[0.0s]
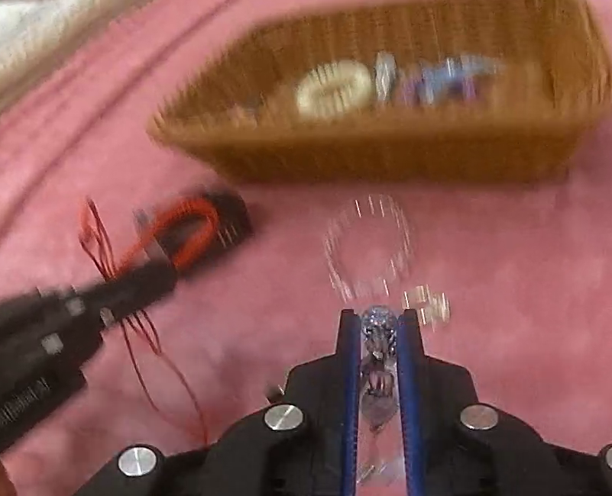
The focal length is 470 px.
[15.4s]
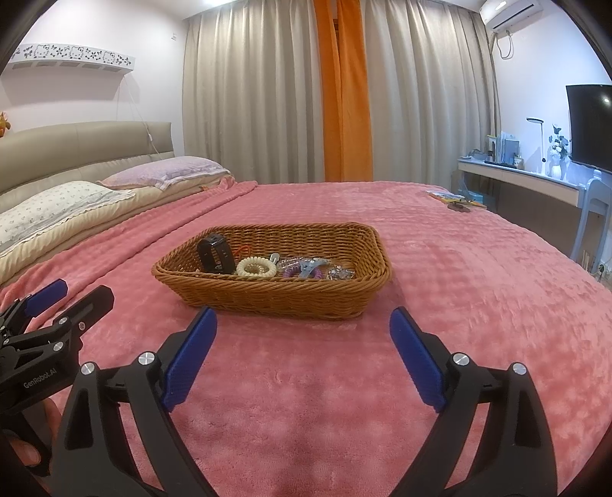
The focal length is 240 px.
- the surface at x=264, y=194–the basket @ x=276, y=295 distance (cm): 96
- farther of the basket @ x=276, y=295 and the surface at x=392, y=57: surface at x=392, y=57
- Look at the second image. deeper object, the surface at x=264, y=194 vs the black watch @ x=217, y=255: surface at x=264, y=194
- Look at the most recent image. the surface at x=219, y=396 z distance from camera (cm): 16
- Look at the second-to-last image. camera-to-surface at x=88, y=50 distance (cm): 71
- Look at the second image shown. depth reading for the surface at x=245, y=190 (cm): 123
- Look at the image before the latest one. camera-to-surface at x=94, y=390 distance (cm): 24
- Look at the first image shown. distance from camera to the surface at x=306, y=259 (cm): 26
